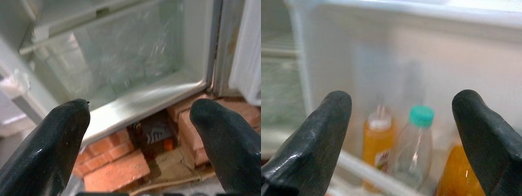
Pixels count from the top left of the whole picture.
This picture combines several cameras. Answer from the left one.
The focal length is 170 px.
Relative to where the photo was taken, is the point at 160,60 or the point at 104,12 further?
the point at 160,60

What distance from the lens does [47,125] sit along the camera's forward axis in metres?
0.07

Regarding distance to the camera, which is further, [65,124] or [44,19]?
[44,19]

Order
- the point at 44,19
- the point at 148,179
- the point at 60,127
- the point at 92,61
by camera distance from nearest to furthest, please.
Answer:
1. the point at 60,127
2. the point at 44,19
3. the point at 92,61
4. the point at 148,179

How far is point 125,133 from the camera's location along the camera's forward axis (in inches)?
19.11

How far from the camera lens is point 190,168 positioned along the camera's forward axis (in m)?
0.50

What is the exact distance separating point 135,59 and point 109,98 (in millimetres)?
130

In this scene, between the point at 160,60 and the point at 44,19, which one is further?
the point at 160,60

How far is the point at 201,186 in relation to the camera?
1.571 feet

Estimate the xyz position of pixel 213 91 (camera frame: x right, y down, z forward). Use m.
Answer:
(0.226, -0.018, 0.461)

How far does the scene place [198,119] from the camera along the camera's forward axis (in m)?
0.10

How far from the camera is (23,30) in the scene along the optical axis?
37.7 centimetres

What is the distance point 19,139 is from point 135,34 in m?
0.75

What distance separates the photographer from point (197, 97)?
478 millimetres

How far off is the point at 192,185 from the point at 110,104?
0.33 metres

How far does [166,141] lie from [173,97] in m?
0.21

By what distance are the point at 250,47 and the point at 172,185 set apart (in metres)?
0.41

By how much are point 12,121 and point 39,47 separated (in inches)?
25.85

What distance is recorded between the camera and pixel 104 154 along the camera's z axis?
1.635 feet

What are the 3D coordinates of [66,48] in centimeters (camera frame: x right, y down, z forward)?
(-13.7, -10.4, 35.8)

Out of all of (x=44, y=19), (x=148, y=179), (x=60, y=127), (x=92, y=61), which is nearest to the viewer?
(x=60, y=127)

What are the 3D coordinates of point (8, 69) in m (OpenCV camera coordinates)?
(-0.196, -0.044, 0.265)

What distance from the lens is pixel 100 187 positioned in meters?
0.48
